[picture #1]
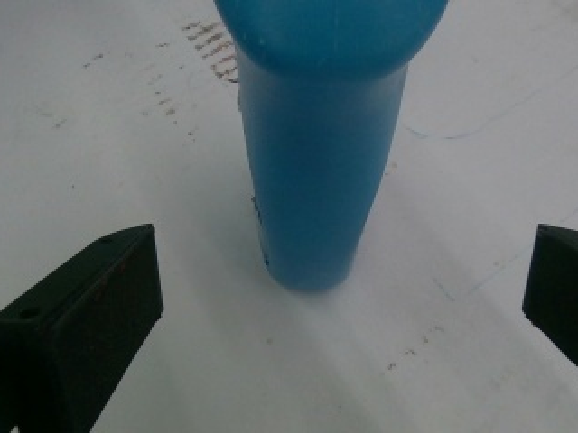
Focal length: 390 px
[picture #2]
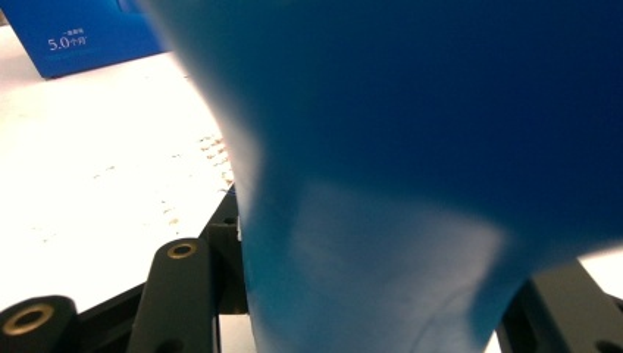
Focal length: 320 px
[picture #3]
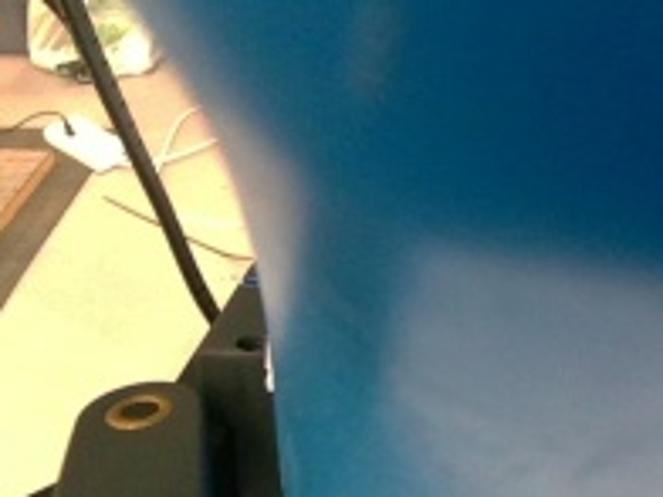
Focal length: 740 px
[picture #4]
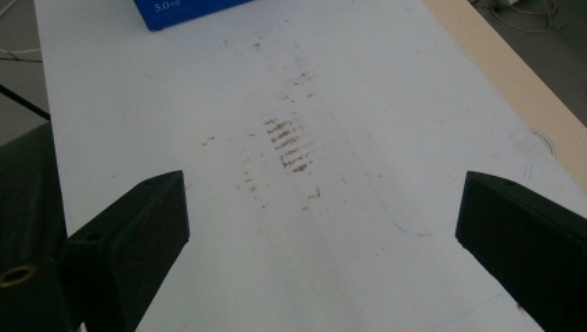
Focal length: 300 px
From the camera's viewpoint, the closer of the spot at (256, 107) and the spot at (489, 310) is the spot at (489, 310).
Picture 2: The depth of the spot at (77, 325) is 62 millimetres.
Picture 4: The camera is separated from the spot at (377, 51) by 391 millimetres.
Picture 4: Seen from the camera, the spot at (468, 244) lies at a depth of 93 millimetres.
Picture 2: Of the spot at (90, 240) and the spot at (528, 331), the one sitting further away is the spot at (90, 240).
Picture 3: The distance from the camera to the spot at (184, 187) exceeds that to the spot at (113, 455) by 1539 millimetres.
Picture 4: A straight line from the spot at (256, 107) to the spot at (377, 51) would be 176 millimetres long.
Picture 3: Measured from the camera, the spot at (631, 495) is 59 millimetres away.
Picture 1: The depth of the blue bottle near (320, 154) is 94 millimetres.
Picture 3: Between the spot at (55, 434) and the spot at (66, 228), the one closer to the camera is the spot at (55, 434).
